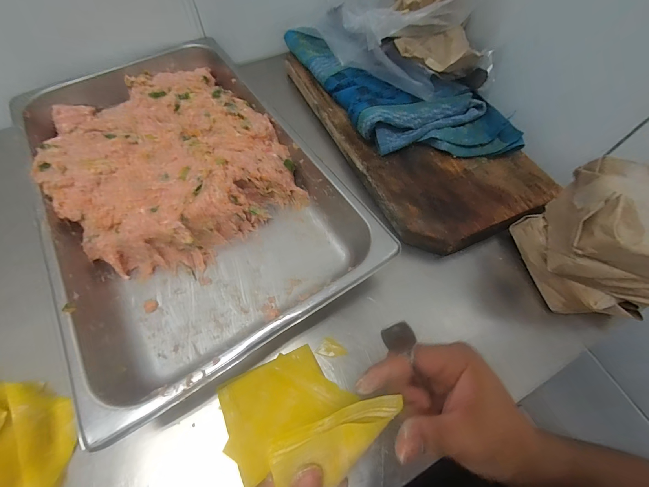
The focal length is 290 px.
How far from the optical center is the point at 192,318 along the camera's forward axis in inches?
12.91

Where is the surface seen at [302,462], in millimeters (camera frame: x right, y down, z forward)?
(-14, 138, 180)

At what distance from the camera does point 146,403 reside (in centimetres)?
23.3

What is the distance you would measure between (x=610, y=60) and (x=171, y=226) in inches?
20.72

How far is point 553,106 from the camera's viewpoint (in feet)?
1.26

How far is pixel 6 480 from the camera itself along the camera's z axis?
0.25 metres

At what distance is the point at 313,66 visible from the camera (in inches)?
18.99

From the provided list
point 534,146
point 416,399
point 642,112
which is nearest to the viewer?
point 416,399

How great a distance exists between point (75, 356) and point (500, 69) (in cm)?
63.6

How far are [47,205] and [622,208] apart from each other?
58.7cm

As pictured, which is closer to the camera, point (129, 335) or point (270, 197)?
point (129, 335)

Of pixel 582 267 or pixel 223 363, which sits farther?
pixel 582 267

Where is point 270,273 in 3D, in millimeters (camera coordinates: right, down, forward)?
(-67, 37, 356)

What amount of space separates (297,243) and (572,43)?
0.41m

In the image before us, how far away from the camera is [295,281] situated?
35.1 centimetres

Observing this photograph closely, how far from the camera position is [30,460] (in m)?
0.26

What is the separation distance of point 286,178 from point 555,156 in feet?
1.24

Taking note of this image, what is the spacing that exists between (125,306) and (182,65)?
426mm

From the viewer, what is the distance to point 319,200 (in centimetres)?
38.5

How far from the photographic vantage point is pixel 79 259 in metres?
0.32

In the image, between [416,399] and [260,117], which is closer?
[416,399]

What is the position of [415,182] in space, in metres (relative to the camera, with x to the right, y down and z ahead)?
(0.121, -0.081, 0.381)

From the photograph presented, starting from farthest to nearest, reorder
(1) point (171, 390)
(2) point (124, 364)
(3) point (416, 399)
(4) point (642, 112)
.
(4) point (642, 112) → (2) point (124, 364) → (1) point (171, 390) → (3) point (416, 399)
